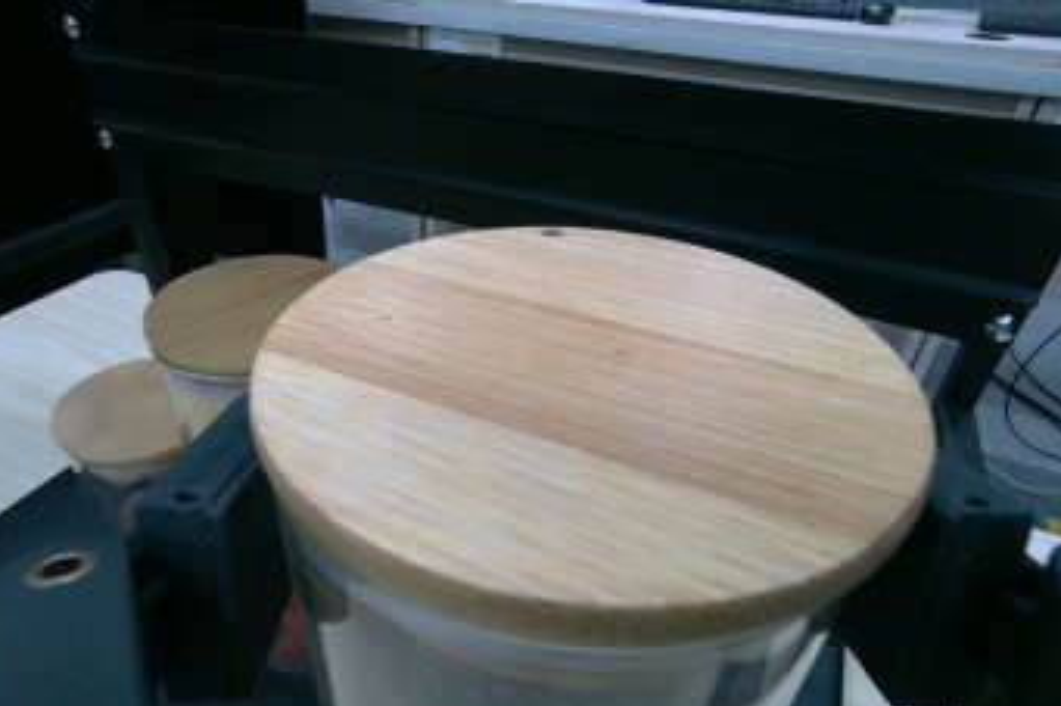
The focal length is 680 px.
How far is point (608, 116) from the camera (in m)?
0.227
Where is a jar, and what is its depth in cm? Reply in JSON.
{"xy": [592, 468], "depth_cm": 6.0}
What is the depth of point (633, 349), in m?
0.075
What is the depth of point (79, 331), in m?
0.506
